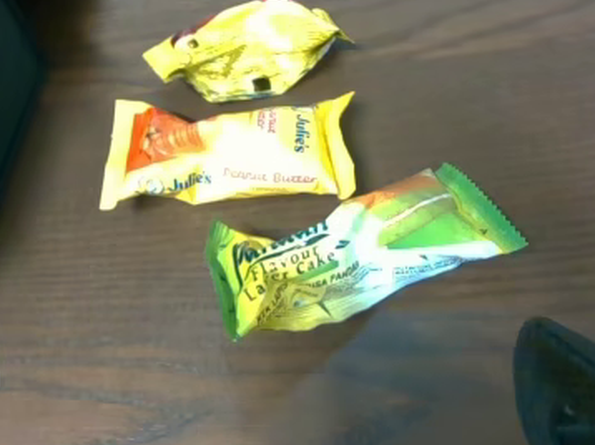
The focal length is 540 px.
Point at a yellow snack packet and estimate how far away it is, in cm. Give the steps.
Position in the image: (261, 151)
Edge pixels: (110, 154), (344, 145)
Apparent size = √((344 - 110)² + (154 - 145)²) = 234 px
True size ≈ 11.3 cm
Depth = focal length × true size / apparent size = 540 × 11.3 / 234 = 26.1 cm
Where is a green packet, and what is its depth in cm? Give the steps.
Position in the image: (406, 231)
Edge pixels: (353, 198), (378, 300)
Apparent size = √((378 - 353)² + (300 - 198)²) = 105 px
True size ≈ 4.3 cm
Depth = focal length × true size / apparent size = 540 × 4.3 / 105 = 22.1 cm
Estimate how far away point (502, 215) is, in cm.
22.9
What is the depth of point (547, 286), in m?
0.209
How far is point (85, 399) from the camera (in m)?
0.213
